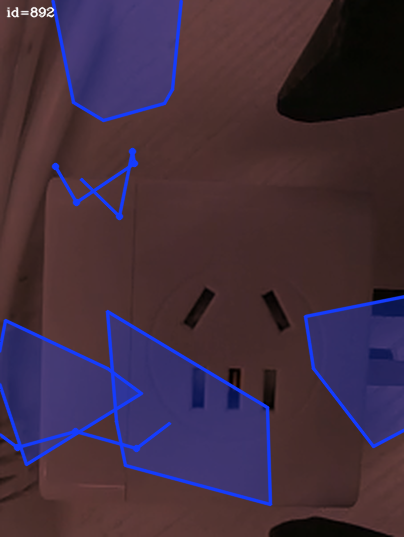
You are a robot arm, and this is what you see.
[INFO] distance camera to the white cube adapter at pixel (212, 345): 12.2 centimeters
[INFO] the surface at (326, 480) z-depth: 12.5 centimeters
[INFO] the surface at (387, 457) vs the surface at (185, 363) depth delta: 6.4 centimeters
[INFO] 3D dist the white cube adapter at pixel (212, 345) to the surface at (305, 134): 8.0 centimeters
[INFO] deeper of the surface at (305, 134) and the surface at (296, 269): The surface at (305, 134)
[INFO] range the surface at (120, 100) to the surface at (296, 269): 8.0 centimeters
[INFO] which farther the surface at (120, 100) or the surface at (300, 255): The surface at (120, 100)
